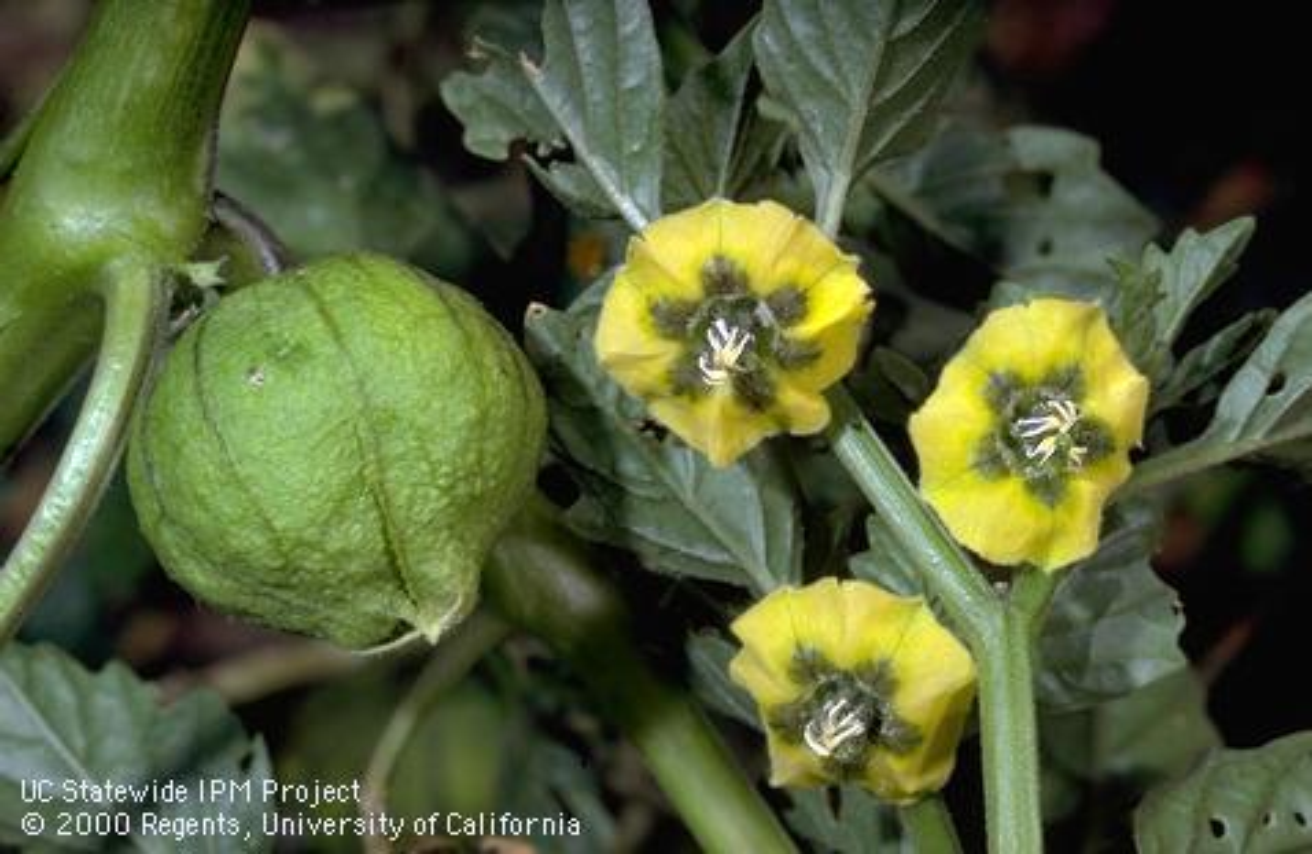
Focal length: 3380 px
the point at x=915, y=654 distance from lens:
10in
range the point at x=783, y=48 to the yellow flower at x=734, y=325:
1in
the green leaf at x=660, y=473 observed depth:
11in
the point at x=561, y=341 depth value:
11in
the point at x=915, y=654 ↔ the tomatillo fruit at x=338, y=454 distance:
2in
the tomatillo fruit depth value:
10in
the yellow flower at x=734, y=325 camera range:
10in
